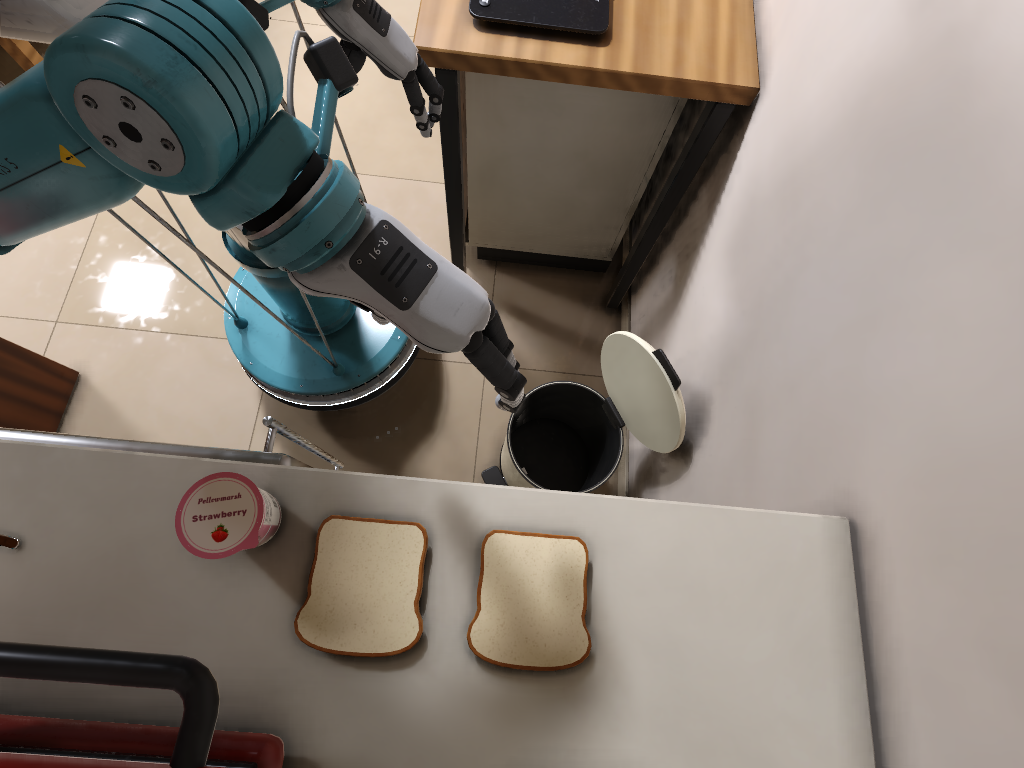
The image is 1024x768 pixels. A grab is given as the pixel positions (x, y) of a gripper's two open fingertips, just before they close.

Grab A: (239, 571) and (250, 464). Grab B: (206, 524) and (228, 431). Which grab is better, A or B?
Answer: A

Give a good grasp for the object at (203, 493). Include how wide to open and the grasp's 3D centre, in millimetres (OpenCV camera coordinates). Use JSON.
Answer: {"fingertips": [[220, 571], [249, 465]], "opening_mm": 89, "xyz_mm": [-239, 114, 451]}

